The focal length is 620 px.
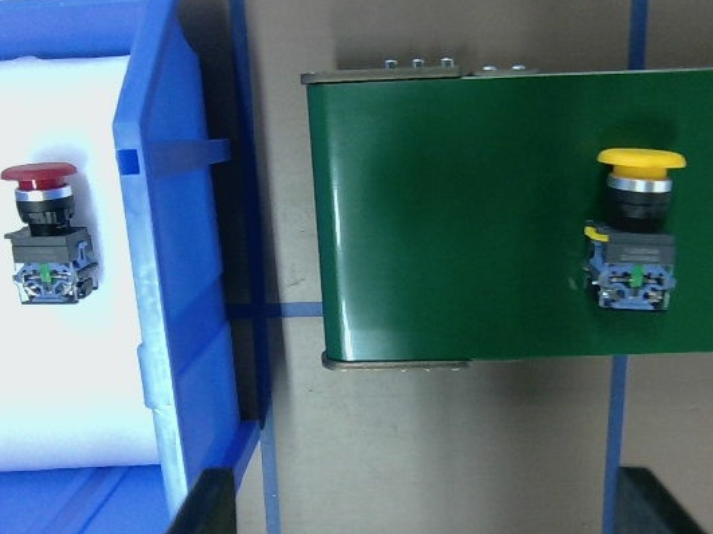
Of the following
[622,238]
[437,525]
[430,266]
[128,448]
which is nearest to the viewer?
[622,238]

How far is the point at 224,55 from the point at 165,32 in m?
0.09

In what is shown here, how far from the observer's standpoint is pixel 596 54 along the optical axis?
1.201 feet

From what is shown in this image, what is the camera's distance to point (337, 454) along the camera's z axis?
1.441ft

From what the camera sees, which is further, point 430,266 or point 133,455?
point 133,455

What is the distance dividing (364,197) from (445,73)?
0.247 ft

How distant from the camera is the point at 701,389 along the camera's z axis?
1.350ft

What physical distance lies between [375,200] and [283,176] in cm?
9.0

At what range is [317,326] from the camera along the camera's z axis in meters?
0.42

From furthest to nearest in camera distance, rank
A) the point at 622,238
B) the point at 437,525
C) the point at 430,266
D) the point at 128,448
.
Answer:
the point at 437,525, the point at 128,448, the point at 430,266, the point at 622,238

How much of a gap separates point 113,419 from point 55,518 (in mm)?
63

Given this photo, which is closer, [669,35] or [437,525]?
[669,35]

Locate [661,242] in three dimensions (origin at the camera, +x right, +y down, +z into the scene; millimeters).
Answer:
(148, -12, 296)

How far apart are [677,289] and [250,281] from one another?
0.841ft

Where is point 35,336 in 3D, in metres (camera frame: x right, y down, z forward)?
(-0.200, 0.043, 0.397)

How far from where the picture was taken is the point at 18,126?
369mm

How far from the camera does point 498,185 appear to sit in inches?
12.64

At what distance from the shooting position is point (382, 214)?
329 millimetres

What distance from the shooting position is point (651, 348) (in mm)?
335

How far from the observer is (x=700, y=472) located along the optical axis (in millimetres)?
425

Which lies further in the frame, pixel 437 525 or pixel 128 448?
pixel 437 525

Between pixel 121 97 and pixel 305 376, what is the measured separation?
8.96 inches

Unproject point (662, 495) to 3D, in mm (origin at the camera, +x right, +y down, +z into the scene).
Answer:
(63, 47, 127)
